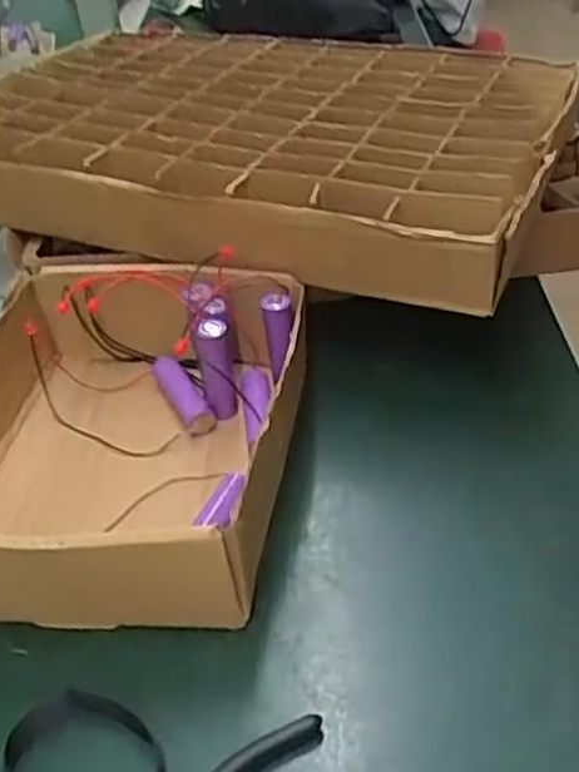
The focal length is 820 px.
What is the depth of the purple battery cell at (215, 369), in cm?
50.5
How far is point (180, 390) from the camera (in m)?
0.516
